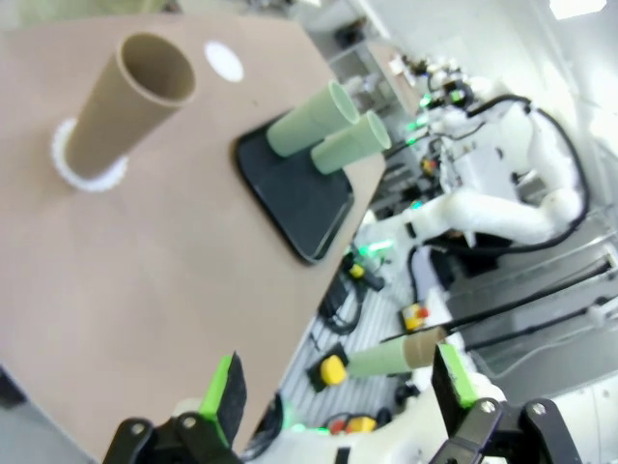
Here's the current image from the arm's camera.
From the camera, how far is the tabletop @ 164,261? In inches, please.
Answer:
Approx. 15.3 inches
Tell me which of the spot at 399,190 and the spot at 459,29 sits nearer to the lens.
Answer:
The spot at 399,190
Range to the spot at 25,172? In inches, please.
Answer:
Approx. 10.8 inches
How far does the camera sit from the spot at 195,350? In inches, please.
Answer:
Approx. 15.0 inches
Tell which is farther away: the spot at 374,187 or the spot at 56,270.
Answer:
The spot at 374,187
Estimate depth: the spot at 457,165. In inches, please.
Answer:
Approx. 97.9 inches
